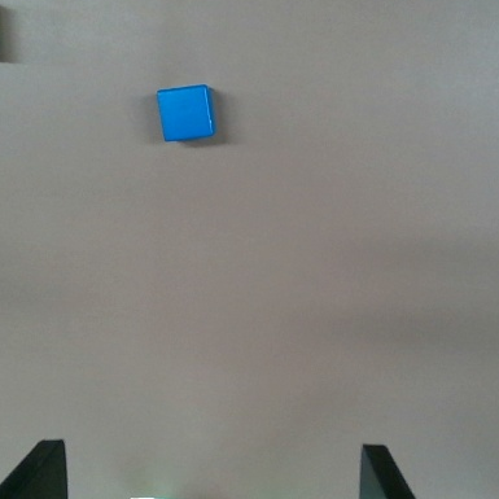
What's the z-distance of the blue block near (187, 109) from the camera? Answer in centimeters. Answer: 49.1 cm.
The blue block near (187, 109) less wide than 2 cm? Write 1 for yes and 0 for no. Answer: 0
